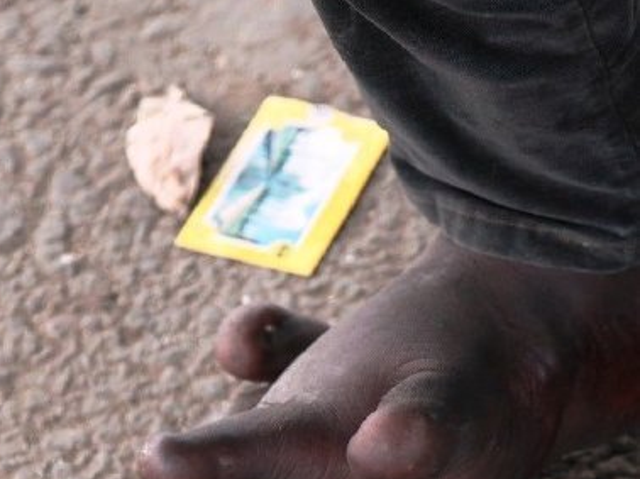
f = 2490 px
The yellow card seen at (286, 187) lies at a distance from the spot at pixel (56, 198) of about 8.7 cm.
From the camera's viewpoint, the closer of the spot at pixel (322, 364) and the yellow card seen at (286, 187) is the spot at pixel (322, 364).
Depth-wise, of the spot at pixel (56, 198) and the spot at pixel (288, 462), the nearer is the spot at pixel (288, 462).
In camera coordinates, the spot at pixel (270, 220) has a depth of 90.5 cm.
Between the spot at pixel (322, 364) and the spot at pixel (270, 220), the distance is 14.4 cm.
